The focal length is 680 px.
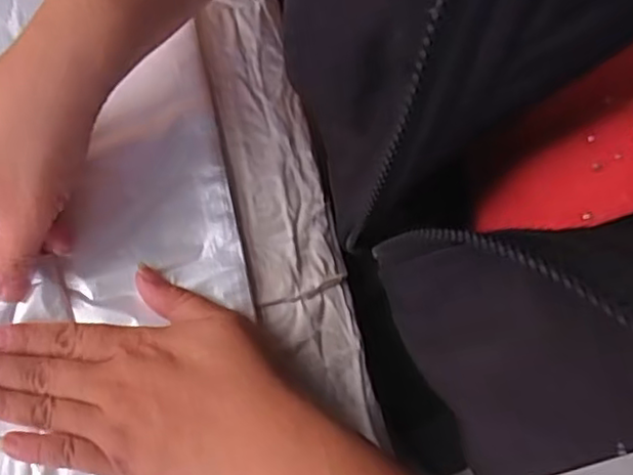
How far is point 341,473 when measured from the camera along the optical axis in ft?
0.830

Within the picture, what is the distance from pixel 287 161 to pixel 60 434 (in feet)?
0.576

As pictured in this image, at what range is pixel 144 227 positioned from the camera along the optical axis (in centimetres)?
32.5

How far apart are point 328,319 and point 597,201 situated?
5.86 inches

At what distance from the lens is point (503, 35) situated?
7.31 inches

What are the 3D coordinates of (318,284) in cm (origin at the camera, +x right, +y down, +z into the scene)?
(-0.1, 2.4, 34.5)

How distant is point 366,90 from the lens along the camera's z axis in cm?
22.5

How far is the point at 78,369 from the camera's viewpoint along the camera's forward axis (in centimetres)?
28.1

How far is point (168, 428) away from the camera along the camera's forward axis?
26.8cm

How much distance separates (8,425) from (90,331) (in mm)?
57

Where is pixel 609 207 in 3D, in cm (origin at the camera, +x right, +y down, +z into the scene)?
(8.4, -0.8, 22.6)

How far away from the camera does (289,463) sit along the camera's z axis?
255 mm

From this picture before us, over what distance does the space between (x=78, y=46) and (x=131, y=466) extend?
17.1 cm

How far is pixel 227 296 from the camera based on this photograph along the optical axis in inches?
12.63

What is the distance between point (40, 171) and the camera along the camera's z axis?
0.854ft

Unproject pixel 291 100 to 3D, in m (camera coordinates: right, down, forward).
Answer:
(-0.016, -0.072, 0.371)

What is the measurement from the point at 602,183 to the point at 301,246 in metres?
0.154
